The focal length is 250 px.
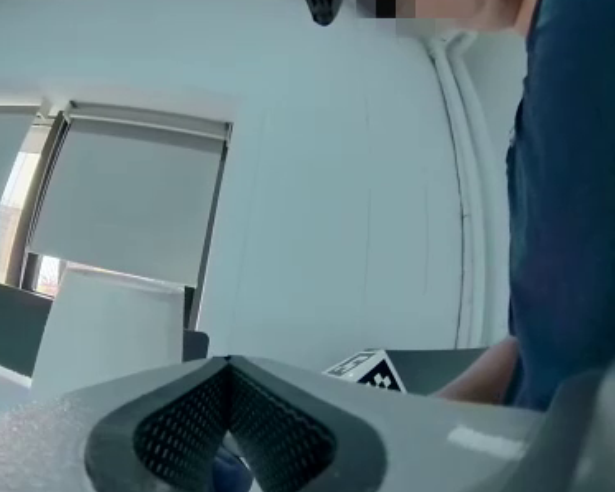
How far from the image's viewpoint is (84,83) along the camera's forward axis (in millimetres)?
567

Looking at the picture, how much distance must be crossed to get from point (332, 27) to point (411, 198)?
3.099 ft

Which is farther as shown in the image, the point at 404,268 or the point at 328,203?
the point at 404,268

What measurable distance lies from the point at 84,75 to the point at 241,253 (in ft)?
2.932

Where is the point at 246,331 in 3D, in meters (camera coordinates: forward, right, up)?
(0.694, -0.169, -0.251)

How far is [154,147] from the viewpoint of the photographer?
31.16 inches

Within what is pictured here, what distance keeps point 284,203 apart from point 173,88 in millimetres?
578

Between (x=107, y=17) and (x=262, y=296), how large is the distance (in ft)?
4.429

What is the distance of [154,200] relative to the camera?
77.0 cm

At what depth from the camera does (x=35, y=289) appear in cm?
63.7

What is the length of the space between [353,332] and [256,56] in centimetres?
109.8

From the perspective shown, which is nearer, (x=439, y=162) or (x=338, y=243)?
(x=338, y=243)

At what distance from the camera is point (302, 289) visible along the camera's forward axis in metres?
0.781

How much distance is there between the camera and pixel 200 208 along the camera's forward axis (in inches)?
32.75

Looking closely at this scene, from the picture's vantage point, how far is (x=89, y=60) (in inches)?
22.05

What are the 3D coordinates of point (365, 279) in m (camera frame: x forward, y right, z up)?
(0.878, 0.199, -0.115)

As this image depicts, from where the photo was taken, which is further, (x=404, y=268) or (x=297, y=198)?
(x=404, y=268)

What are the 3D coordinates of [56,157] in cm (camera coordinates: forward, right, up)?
(63.3, -97.7, 36.3)

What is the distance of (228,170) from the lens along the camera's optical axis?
731mm

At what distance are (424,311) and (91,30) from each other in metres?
1.793

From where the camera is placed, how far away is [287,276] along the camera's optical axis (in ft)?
2.514
